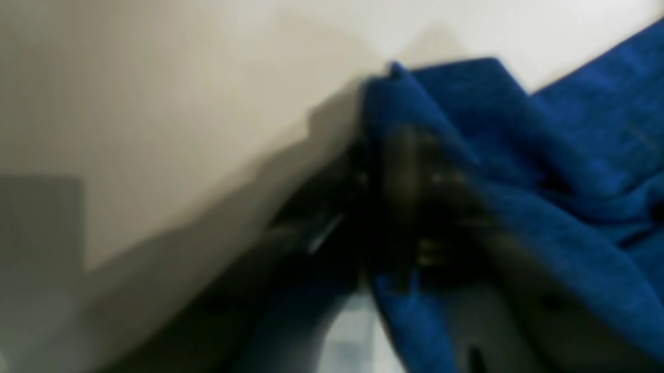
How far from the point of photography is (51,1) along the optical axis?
102 mm

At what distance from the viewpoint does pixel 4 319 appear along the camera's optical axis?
0.104 m

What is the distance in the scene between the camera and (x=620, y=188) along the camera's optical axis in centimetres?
12.1

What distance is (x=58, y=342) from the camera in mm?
105

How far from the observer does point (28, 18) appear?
102mm

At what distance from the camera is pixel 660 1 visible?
0.414 ft

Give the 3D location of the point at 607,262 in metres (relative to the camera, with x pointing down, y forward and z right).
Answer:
(0.024, 0.113, 0.084)

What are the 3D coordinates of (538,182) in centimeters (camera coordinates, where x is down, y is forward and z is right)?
(-0.1, 11.9, 6.5)

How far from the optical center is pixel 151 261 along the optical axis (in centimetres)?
10.7

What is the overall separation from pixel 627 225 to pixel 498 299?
3.71 inches

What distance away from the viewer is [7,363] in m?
0.104

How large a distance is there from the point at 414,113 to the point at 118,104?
7.4 cm

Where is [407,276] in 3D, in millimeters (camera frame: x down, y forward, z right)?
(22, 100, 19)

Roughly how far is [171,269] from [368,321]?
0.053 m

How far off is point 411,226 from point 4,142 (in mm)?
97

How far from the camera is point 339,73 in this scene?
111 mm

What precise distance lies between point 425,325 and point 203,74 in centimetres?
8.6

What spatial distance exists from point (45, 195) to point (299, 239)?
66mm
